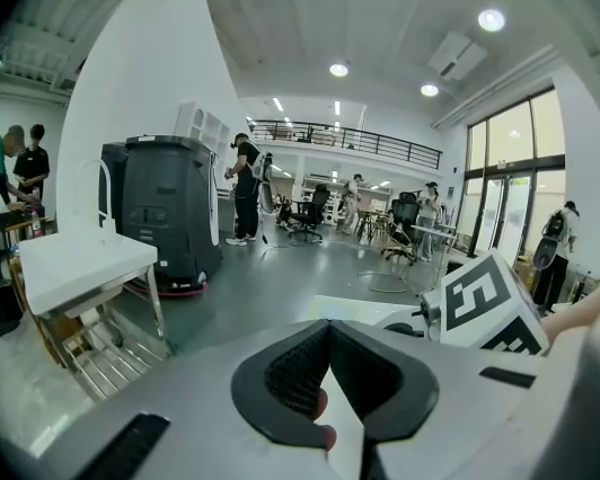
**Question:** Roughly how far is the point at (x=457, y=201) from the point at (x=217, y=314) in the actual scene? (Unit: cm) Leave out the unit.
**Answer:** 622

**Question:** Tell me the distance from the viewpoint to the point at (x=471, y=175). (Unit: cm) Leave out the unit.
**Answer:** 331

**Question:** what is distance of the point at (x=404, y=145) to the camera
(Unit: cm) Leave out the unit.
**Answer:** 446

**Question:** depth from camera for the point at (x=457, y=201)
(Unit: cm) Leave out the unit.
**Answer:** 383

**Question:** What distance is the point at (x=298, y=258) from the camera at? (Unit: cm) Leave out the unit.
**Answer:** 213

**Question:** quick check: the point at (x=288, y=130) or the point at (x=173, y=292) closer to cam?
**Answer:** point at (x=173, y=292)

